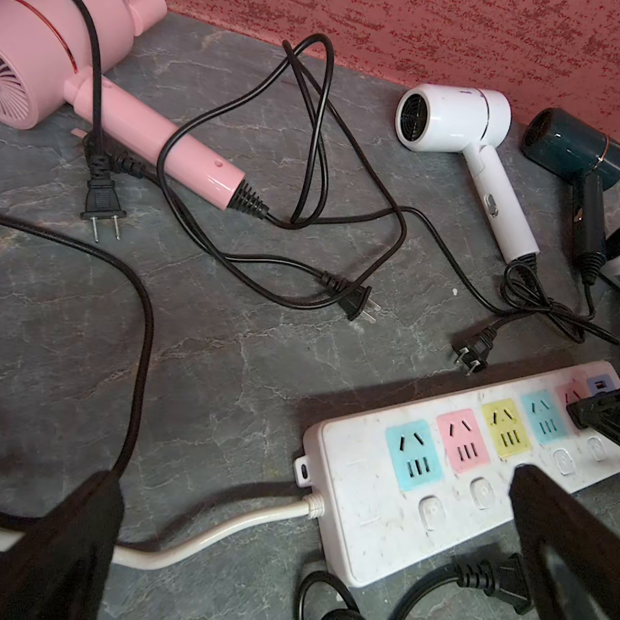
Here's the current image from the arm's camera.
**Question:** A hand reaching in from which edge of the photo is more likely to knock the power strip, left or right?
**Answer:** right

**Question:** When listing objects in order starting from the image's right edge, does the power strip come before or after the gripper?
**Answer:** before

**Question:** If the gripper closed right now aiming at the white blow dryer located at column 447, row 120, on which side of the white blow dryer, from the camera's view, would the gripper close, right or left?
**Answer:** left

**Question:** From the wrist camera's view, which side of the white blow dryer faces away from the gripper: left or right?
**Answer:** right

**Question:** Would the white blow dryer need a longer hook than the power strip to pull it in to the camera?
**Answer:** yes

